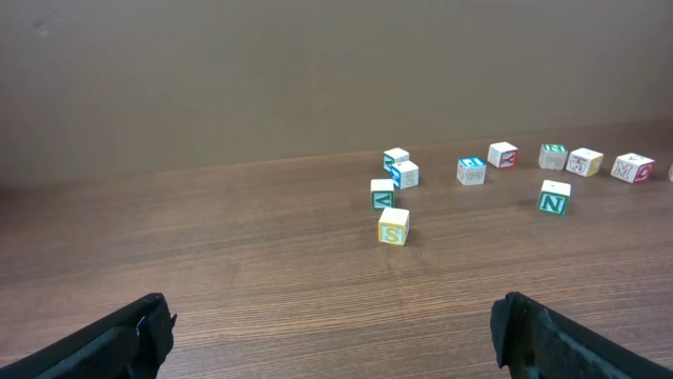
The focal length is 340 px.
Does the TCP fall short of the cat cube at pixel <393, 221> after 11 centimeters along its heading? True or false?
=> True.
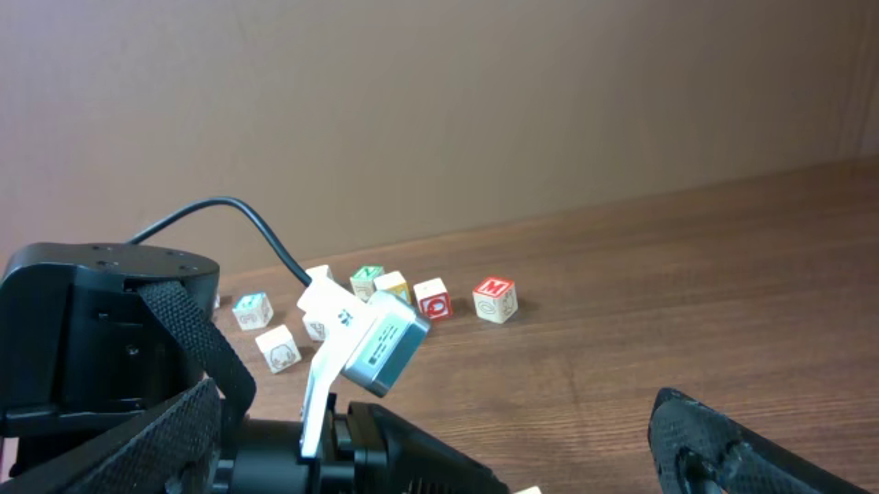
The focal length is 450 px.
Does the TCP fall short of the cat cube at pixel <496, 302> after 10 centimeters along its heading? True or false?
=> True.
